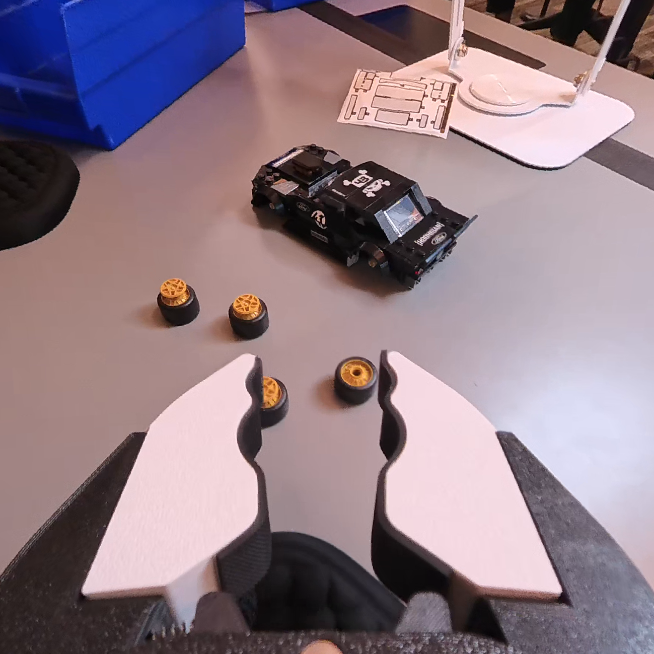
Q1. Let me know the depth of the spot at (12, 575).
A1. 2.3 inches

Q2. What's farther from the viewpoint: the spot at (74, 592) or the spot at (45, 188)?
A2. The spot at (45, 188)

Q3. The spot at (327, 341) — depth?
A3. 10.0 inches

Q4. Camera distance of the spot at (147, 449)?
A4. 3.3 inches

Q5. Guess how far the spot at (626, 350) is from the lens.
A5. 9.8 inches

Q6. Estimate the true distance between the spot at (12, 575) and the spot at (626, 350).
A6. 11.9 inches

